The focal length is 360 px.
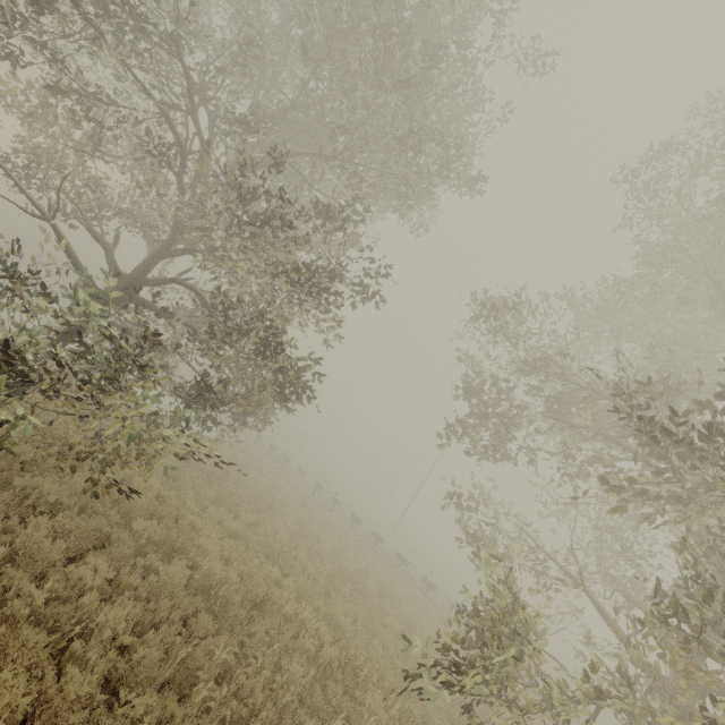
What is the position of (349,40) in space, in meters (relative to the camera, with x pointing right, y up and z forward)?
(-0.31, 7.70, 8.66)

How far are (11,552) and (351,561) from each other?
14.0 m

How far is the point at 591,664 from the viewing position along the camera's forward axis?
5.79m

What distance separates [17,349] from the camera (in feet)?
19.7

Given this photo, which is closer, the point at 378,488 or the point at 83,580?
the point at 83,580

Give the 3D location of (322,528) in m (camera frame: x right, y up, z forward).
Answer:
(-1.87, -7.71, 16.84)

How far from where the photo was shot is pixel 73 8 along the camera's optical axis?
562 cm

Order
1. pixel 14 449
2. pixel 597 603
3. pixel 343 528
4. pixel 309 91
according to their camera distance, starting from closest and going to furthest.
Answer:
pixel 14 449 → pixel 597 603 → pixel 309 91 → pixel 343 528

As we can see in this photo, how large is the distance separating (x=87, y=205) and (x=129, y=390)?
903 cm

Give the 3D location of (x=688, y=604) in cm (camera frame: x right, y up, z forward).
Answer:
(389, -289, 432)

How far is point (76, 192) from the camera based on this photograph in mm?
10445

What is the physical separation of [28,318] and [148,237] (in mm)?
5045

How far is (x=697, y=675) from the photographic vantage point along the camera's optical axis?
4.25m

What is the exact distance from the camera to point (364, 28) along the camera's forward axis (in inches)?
320

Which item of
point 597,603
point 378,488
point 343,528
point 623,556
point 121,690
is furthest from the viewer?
point 378,488

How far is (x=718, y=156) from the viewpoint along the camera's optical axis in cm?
896

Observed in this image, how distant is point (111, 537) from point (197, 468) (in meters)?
7.67

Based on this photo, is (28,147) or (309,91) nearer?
(28,147)

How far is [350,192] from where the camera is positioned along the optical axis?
9.55 metres

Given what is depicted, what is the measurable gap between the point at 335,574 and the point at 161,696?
8.43 m

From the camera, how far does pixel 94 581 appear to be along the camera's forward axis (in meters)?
5.19

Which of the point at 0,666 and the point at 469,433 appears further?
the point at 469,433

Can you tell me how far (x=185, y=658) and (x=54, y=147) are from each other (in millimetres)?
12657
